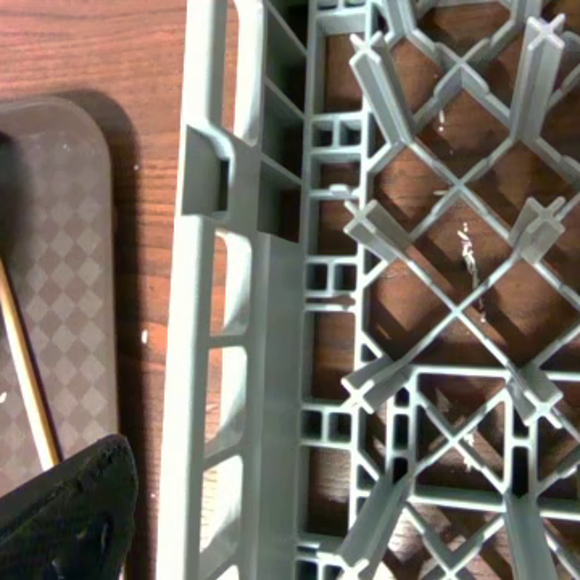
How big a vertical shift, in the gripper's frame, aims the gripper at the brown tray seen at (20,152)?
Answer:
up by 17 mm
The thin wooden stick on the left side of the tool? Write 1 for yes and 0 for no.
Answer:
1
If the gripper were to line up with the brown tray, would it shift left or right?
Answer:
left
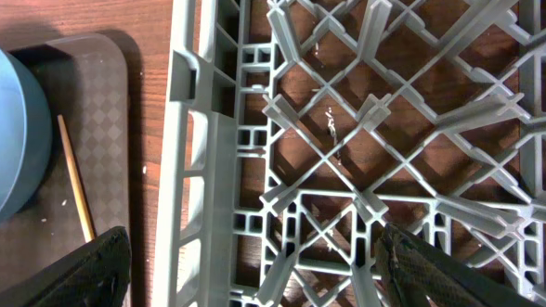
How big a vertical shift, in the gripper's frame, aims the gripper at the brown tray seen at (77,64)?
Answer:
up by 15 mm
The brown tray on the left side of the tool? Write 1 for yes and 0 for no.
Answer:
1
If the gripper were to line up with the thin wooden stick, would it shift left or right?
Answer:
left
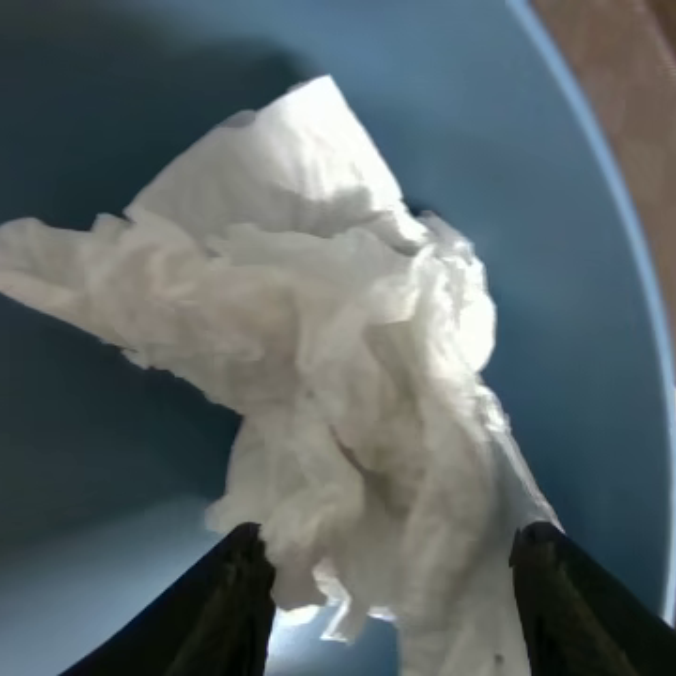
How big a vertical shift, in the gripper's frame, aims the gripper at the white tissue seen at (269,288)?
Answer:
up by 41 mm
The white tissue on the left side of the tool? Write 1 for yes and 0 for no.
Answer:
1
